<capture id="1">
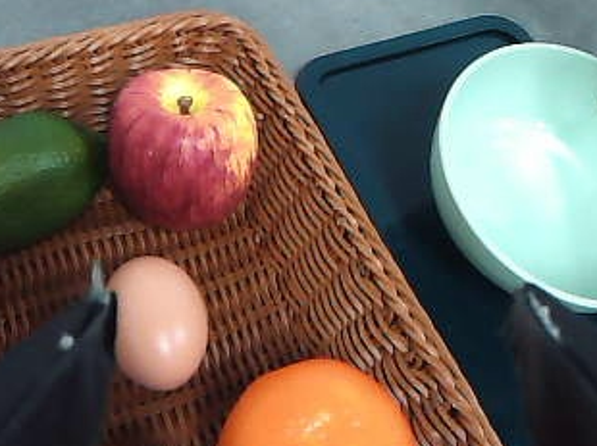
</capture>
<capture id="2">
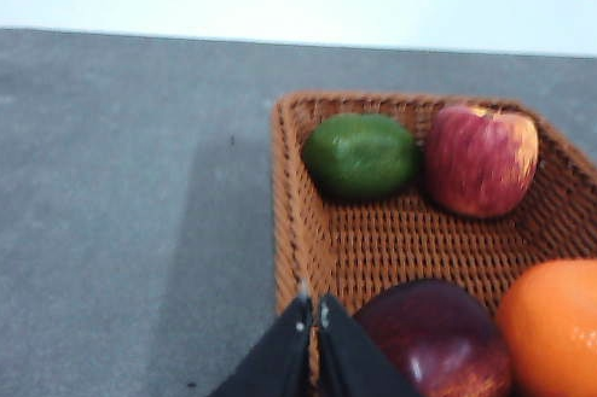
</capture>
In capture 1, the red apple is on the left.
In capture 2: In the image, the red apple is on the right.
